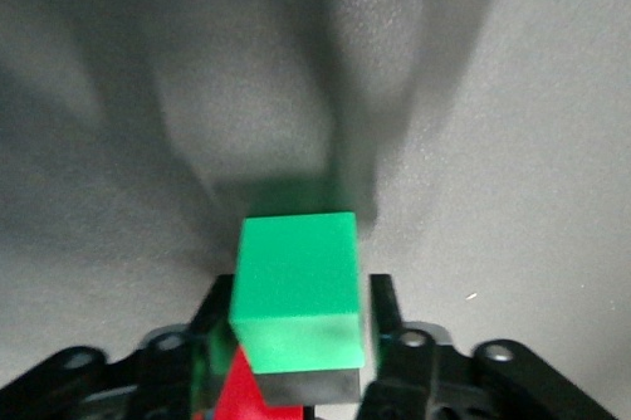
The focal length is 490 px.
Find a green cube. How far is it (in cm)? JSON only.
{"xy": [297, 315], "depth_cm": 12.1}
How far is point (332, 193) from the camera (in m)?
0.151
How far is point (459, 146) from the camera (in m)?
0.140
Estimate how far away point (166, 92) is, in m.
0.121
